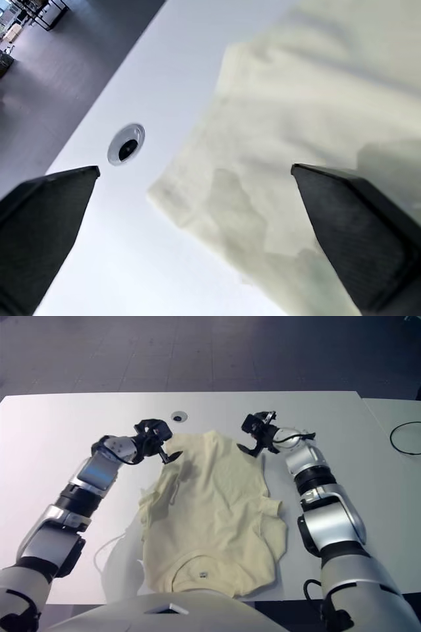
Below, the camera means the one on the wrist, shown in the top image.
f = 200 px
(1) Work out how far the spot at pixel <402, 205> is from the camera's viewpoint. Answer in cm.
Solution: around 10.7 cm
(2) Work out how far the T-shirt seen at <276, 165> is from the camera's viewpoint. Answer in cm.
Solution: around 15.2 cm
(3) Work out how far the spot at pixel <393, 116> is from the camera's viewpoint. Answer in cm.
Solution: around 12.7 cm
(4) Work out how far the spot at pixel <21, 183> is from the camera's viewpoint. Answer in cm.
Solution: around 6.6 cm
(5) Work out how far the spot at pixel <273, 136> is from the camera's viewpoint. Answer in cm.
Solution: around 16.4 cm
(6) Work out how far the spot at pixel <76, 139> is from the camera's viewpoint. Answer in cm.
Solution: around 35.0 cm
